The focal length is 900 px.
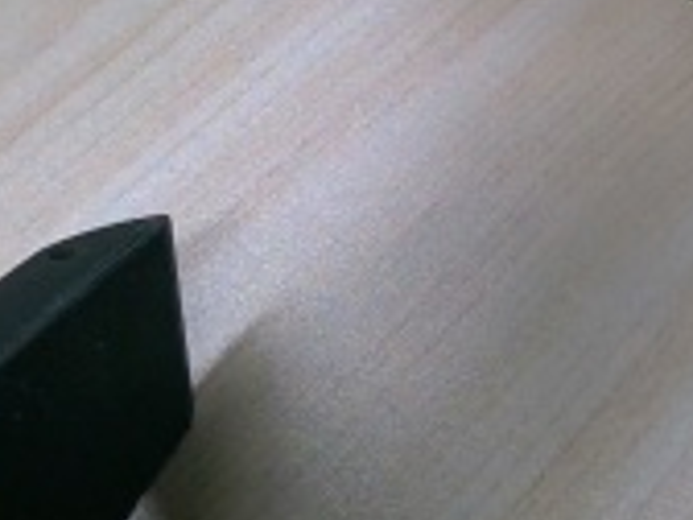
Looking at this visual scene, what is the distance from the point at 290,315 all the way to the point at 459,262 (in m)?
0.020

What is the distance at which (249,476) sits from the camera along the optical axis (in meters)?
0.100

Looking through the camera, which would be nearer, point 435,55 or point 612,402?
point 612,402

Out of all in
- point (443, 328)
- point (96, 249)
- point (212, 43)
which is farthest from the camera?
point (212, 43)

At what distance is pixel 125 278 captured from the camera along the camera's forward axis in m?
0.079

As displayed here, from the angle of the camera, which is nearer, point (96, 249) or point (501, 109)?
point (96, 249)

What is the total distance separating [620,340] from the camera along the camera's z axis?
9.7 cm

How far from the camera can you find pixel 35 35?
0.419 feet

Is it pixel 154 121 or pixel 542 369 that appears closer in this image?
pixel 542 369

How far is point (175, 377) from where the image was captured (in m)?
0.087

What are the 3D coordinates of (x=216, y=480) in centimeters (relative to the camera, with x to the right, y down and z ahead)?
(-1.3, 2.3, 10.0)

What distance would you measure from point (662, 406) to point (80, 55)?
8.7 centimetres

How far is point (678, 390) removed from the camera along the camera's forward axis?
3.71 inches

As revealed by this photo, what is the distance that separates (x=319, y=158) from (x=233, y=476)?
0.038 meters

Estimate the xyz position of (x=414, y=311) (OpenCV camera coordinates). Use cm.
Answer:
(0.8, 0.6, 10.3)

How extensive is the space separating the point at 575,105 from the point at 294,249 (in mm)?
39

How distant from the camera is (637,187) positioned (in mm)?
104

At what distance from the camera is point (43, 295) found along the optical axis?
0.074 metres

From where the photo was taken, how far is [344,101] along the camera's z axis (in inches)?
4.55

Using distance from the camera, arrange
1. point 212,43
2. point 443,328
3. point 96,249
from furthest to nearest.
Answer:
1. point 212,43
2. point 443,328
3. point 96,249

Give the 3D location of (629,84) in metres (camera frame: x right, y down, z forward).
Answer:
(0.036, -0.022, 0.109)

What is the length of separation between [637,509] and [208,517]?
0.145ft
